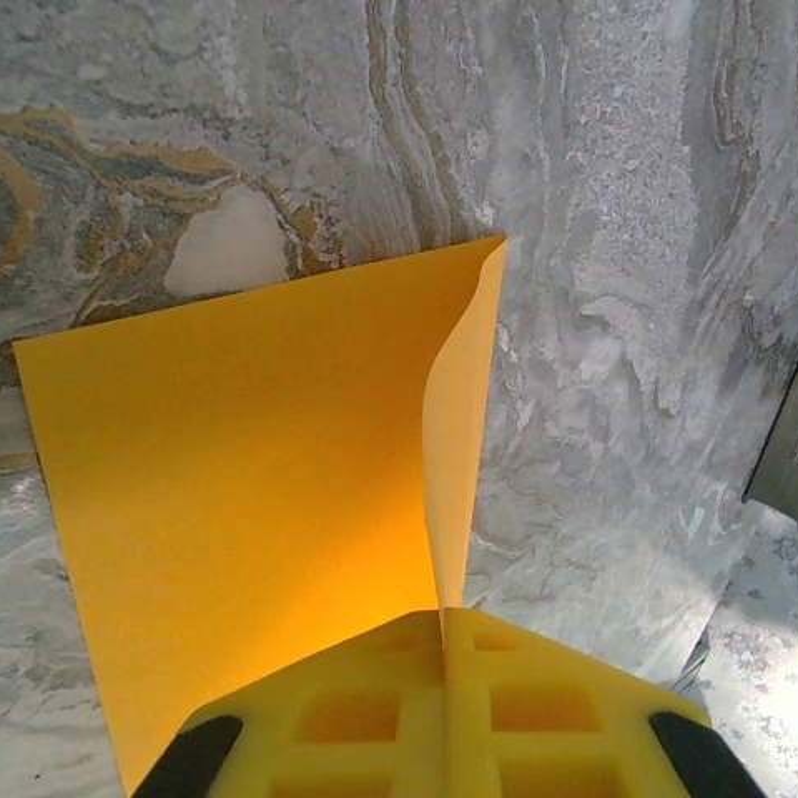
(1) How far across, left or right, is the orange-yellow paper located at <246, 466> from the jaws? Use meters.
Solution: Left by 0.033 meters.
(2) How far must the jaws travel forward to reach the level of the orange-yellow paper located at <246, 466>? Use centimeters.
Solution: Around 2.7 centimeters.
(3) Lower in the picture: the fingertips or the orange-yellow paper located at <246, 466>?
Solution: The fingertips.
